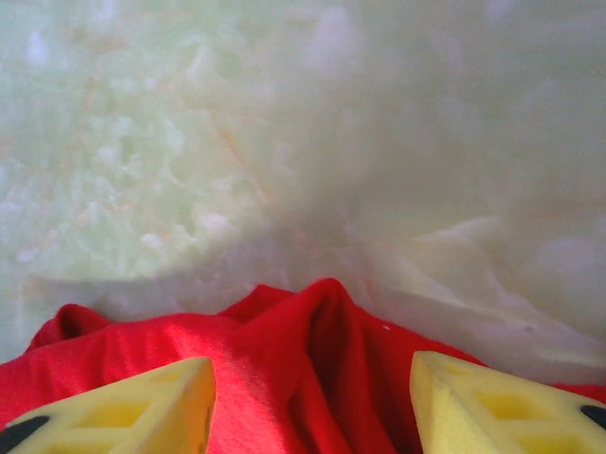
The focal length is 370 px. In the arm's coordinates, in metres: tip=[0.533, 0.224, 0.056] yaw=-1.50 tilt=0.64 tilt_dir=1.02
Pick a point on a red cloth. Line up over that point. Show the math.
Red cloth: at (312, 371)
Where the gripper would land: (312, 371)
Gap right in the image ~ -0.001 m
Gap up in the image ~ -0.001 m
Image right, in the arm's axes = (cos(yaw), sin(yaw)) = (cos(-1.50), sin(-1.50)) = (0.071, -0.997)
Image up, in the arm's axes = (-sin(yaw), cos(yaw)) = (0.997, 0.071)
Move = gap right * image right + gap up * image up = -0.001 * (0.071, -0.997) + (-0.001) * (0.997, 0.071) = (-0.001, 0.001) m
Goal = tip + move = (0.533, 0.224) + (-0.001, 0.001) = (0.532, 0.225) m
Distance to move = sqrt((-0.001)**2 + 0.001**2) = 0.001 m
Lined up to begin with (within 0.02 m)? 0.001 < 0.02, so yes
